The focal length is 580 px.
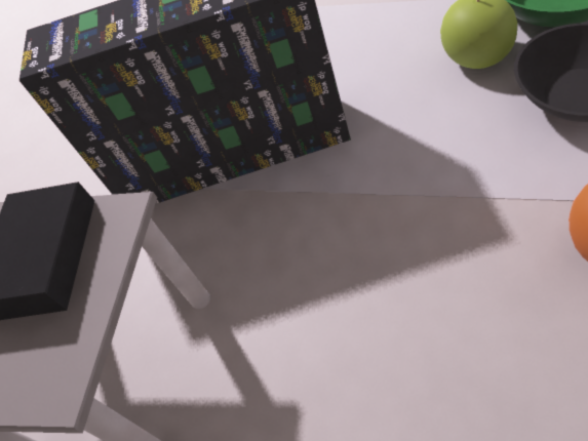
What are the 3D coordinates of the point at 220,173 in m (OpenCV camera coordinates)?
(-0.063, -0.041, 0.509)

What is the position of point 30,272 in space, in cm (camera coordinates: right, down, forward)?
(-14.1, 2.7, 32.4)

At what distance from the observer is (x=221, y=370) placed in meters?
0.416

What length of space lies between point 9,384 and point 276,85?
26.5cm

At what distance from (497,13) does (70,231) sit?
0.371 m

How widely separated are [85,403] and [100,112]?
0.222 m

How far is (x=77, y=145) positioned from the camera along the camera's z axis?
0.455 meters

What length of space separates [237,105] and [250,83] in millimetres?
22

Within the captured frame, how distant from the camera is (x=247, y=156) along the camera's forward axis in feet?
1.639

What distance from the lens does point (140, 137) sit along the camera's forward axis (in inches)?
18.16

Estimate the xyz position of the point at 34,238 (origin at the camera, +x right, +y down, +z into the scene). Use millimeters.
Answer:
(-145, 10, 338)

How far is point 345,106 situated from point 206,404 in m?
0.285

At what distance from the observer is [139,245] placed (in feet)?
1.146

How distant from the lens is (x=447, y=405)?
362 mm

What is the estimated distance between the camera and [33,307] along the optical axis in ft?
1.066

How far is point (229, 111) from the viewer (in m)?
0.458

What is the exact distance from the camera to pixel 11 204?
1.179ft
